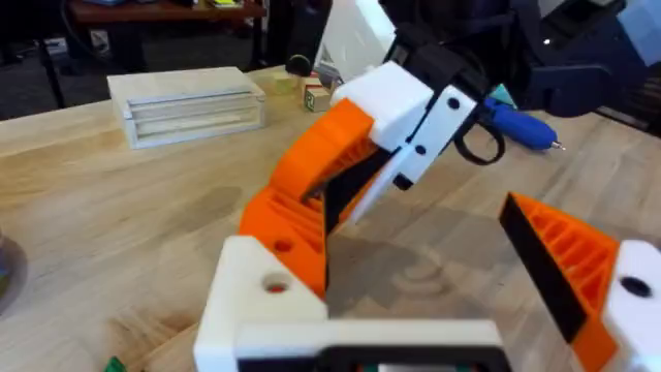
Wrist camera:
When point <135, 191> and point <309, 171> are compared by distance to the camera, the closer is point <309, 171>.
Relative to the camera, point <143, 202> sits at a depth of 16 in.
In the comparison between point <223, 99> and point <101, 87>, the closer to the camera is point <223, 99>.
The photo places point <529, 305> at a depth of 14 in.
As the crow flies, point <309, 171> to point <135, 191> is 13 in.
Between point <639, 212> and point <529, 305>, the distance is 12 in.
